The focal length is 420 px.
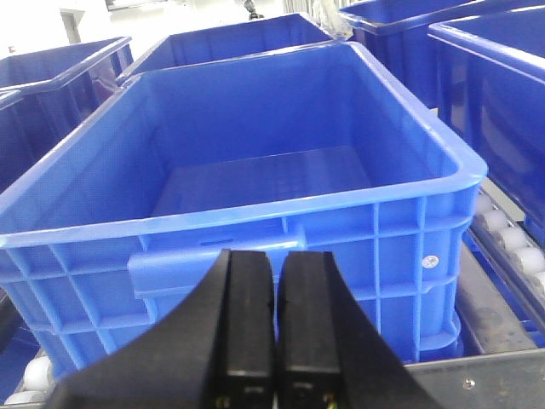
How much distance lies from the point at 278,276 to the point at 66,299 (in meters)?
0.142

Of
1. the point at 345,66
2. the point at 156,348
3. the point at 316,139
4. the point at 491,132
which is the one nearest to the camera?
the point at 156,348

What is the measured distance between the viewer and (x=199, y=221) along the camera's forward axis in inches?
9.56

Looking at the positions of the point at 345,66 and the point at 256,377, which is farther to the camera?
the point at 345,66

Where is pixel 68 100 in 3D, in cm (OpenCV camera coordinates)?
(-28.3, -12.3, 61.7)

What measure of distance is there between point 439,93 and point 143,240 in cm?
55.1

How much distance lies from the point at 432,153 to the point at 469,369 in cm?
15.1

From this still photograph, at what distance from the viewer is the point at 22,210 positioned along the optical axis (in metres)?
0.304

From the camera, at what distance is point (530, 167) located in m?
0.432

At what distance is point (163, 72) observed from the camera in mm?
603

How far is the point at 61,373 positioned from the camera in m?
0.322

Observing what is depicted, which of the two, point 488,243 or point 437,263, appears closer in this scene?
point 437,263

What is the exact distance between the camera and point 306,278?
0.344 ft

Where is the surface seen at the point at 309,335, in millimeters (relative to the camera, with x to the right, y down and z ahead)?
(9, 30, 84)

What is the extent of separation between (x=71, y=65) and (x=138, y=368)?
3.050 ft

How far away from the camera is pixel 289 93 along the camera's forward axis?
24.29 inches

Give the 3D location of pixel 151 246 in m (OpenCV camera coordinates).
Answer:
(-0.067, 0.037, 0.253)

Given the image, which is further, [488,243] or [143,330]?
[488,243]

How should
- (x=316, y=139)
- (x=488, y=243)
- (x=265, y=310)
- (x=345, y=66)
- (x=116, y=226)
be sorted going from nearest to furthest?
1. (x=265, y=310)
2. (x=116, y=226)
3. (x=488, y=243)
4. (x=345, y=66)
5. (x=316, y=139)

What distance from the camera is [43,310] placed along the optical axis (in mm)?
282

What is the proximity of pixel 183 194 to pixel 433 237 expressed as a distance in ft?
1.325

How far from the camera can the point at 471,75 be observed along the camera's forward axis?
52.0cm

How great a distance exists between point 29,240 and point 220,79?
16.26 inches
